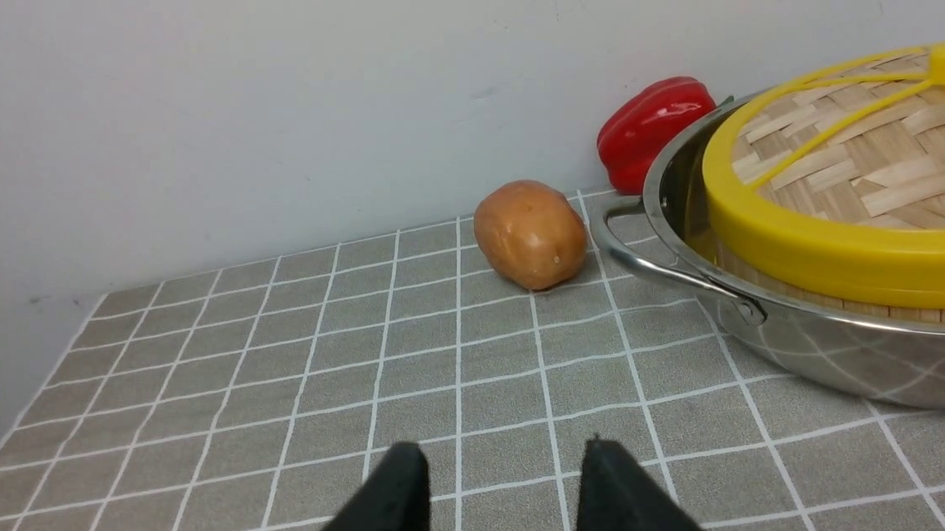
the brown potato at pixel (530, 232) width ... 2.3 inches
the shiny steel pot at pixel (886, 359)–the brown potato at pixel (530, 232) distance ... 8.1 inches
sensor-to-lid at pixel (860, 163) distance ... 12.1 inches
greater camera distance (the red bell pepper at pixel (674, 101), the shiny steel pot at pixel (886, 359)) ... the red bell pepper
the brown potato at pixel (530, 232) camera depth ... 17.1 inches
